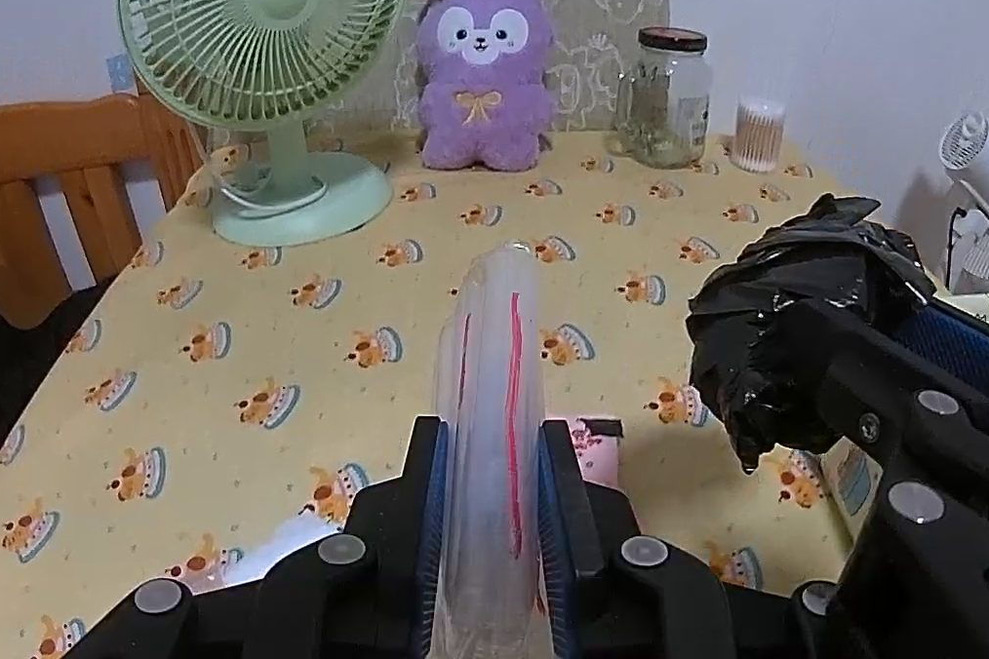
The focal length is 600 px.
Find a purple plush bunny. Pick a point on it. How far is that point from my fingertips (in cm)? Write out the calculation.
Where the fingertips would meet: at (482, 437), depth ≈ 13.1 cm
Purple plush bunny: at (485, 40), depth ≈ 55.9 cm
Ahead = object depth - fingertip depth = 55.9 - 13.1 = 42.8 cm
Right of the fingertips ≈ 0.1 cm
Down from the fingertips ≈ -27.1 cm
Straight-line distance = √(ahead² + right² + down²) = √(42.8² + 0.1² + (-27.1)²) = 50.7 cm
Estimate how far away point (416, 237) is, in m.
0.489
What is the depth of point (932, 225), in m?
0.798
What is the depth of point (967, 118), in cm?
58.6
